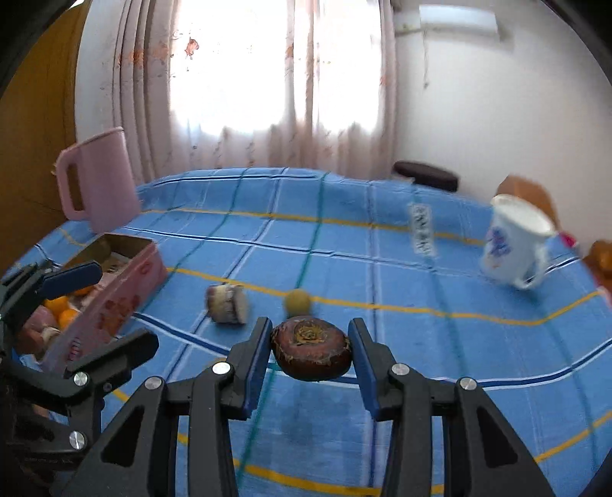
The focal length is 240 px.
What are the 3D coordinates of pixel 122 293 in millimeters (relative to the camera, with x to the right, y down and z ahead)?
(-184, 30, 178)

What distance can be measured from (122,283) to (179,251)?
0.384ft

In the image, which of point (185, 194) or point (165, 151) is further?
point (165, 151)

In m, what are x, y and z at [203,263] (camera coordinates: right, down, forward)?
(-0.128, 0.001, 0.267)

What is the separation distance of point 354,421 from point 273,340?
79mm

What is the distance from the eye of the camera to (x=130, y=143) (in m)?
0.685

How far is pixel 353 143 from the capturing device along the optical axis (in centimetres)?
180.1

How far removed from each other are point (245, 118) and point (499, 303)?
4.381ft

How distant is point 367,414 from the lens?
0.126 metres

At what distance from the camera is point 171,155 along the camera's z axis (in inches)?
34.37

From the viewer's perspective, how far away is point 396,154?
86.02 inches

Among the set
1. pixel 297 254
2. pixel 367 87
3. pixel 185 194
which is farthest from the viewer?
pixel 367 87

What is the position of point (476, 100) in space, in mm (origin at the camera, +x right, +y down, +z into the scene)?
(1548, -1498, 1340)

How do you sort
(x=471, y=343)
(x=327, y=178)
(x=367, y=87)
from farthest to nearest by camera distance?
(x=367, y=87), (x=327, y=178), (x=471, y=343)

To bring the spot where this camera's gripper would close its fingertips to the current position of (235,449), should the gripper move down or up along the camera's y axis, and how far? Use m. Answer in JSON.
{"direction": "down", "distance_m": 0.079}

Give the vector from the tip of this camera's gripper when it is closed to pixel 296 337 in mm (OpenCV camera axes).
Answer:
(-7, -1, -20)

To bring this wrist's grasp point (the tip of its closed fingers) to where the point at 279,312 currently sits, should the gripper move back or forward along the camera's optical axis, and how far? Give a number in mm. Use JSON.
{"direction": "forward", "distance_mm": 79}

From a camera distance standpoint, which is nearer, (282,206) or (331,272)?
(331,272)

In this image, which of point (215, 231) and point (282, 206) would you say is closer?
point (215, 231)

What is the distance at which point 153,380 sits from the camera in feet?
0.206

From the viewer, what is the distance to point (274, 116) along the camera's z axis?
3.899 ft

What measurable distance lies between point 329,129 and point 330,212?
1465 millimetres

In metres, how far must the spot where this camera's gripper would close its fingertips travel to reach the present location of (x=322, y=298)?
0.093

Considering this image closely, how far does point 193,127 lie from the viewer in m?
0.881

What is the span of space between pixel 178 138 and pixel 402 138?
2117 millimetres

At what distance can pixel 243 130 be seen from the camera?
3.630ft

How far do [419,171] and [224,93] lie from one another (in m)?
1.525
